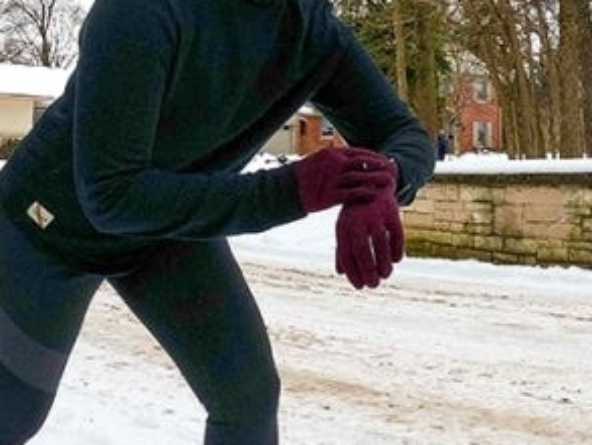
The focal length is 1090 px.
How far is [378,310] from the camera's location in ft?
24.8

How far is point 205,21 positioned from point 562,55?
69.0 ft

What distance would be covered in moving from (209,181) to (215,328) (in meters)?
0.43

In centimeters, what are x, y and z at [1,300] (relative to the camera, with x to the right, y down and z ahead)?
(-60, 16, 225)

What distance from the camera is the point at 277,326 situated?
682 cm

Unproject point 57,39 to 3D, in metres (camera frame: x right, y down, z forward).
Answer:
(-13.63, -10.46, 63.25)

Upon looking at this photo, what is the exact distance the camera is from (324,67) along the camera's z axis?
2.19 meters

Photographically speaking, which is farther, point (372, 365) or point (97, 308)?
point (97, 308)

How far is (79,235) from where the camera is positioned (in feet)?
6.93

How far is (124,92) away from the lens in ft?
5.88

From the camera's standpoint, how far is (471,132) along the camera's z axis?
71.6 metres

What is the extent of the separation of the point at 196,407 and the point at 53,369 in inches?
85.0

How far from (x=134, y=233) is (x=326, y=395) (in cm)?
321

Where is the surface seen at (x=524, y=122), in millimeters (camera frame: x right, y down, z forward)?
(4819, -2104, 22918)

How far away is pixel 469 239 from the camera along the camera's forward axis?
10.9m

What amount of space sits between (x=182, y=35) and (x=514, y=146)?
23.9m

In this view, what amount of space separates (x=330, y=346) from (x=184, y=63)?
4367 mm

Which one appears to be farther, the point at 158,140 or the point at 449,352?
the point at 449,352

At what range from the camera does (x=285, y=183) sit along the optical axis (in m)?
1.75

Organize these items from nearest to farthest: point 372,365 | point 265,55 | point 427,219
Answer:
1. point 265,55
2. point 372,365
3. point 427,219

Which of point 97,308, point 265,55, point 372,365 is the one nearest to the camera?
point 265,55

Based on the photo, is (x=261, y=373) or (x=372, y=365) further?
(x=372, y=365)

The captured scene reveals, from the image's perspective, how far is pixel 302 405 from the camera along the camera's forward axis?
4.71 meters
